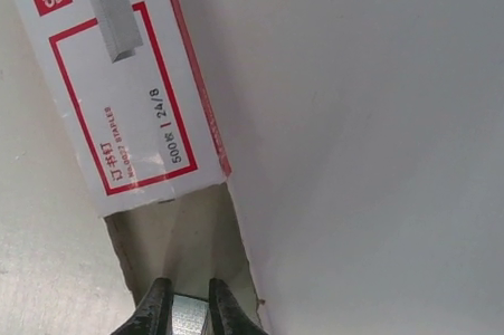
The box at 127,87 lies ahead of the gripper tips, along the gripper axis, by 22 mm.
